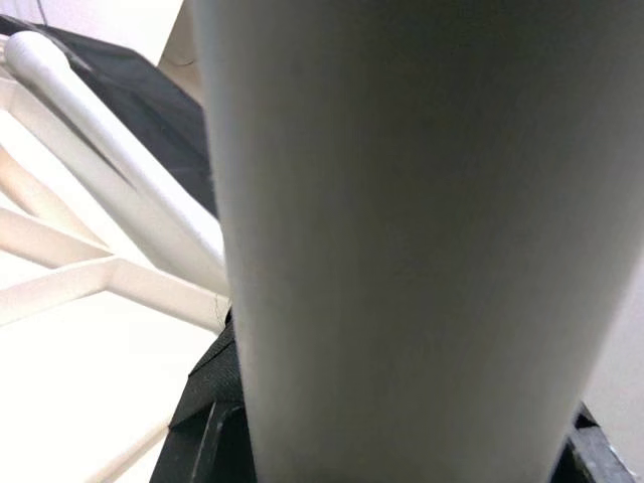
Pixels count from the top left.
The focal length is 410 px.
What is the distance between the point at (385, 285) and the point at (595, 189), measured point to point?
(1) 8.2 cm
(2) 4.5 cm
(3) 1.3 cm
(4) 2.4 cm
4
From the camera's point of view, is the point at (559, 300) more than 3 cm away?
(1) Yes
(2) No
1
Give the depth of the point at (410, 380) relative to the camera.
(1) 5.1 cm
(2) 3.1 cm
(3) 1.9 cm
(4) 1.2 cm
1
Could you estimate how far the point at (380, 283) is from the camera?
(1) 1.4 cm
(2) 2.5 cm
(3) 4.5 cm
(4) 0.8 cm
3
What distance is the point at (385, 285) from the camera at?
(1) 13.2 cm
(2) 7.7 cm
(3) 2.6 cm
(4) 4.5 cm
4
